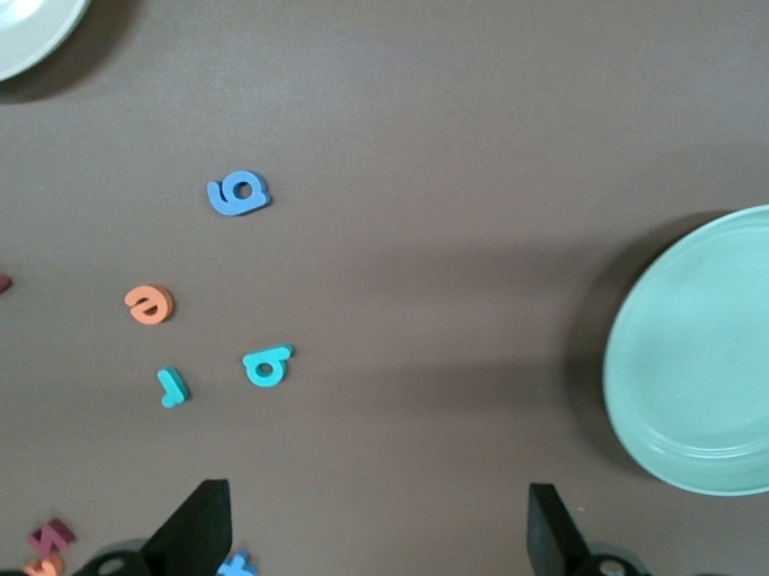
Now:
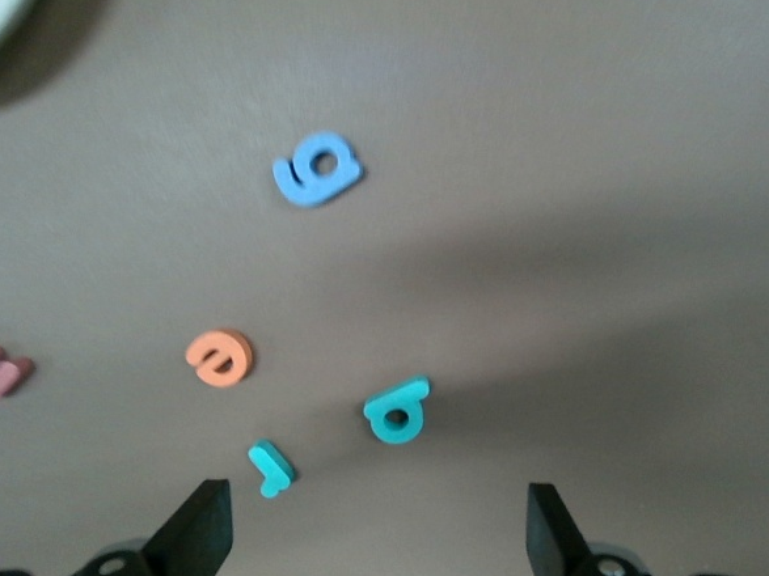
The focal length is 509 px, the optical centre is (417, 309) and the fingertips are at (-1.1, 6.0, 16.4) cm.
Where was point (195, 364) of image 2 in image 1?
[130, 305]
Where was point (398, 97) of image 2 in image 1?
[303, 156]
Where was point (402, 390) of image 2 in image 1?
[272, 351]
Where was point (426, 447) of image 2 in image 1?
[283, 392]
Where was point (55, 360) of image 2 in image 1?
[27, 281]
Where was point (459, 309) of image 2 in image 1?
[319, 305]
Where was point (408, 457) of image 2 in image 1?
[269, 397]
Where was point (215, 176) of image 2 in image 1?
[167, 181]
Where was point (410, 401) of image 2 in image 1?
[276, 360]
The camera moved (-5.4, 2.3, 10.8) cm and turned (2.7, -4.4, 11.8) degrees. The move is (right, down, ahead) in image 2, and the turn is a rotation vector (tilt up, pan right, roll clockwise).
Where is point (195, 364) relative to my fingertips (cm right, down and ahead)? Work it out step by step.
Match in image 1: (130, 305)
Lens distortion: small
Without the rotation = (130, 305) rotated by (-2.7, 4.4, -11.8) degrees = (186, 381)
Parallax in y = 381 - 364 = 17 px
Pixels from centre = 381 - 309 = 72 px
Depth = (focal length * move down - pixels from centre * move ahead) / parallax = (509 * 2.3 - 72 * 10.8) / 17 = (1170.7 - 777.6) / 17 = 393.1 / 17 = 23.1 cm
Right of the camera = (x - centre x) * depth / focal length = (195 - 417) * 23.1 / 509 = -10.1 cm
Down from the camera = (y - centre y) * depth / focal length = (364 - 309) * 23.1 / 509 = 2.5 cm
Offset = (right, down, depth) - fingertips = (-10.1, 2.5, 23.1) - (-1.1, 6.0, 16.4) = (-9.0, -3.5, 6.7) cm
Between the fingers? no
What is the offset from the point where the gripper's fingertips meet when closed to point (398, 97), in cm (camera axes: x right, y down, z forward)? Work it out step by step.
Match in image 1: (303, 156)
Lens distortion: small
Without the rotation = (303, 156) rotated by (-2.7, 4.4, -11.8) degrees = (319, 206)
Parallax in y = 206 - 97 = 109 px
Pixels from centre = 206 - 309 = -103 px
Depth = (focal length * move down - pixels from centre * move ahead) / parallax = (509 * 2.3 - (-103) * 10.8) / 109 = (1170.7 - (-1112.4)) / 109 = 2283.1 / 109 = 20.9 cm
Right of the camera = (x - centre x) * depth / focal length = (398 - 417) * 20.9 / 509 = -0.8 cm
Down from the camera = (y - centre y) * depth / focal length = (97 - 309) * 20.9 / 509 = -8.7 cm
Offset = (right, down, depth) - fingertips = (-0.8, -8.7, 20.9) - (-1.1, 6.0, 16.4) = (0.3, -14.7, 4.5) cm
Between the fingers? no
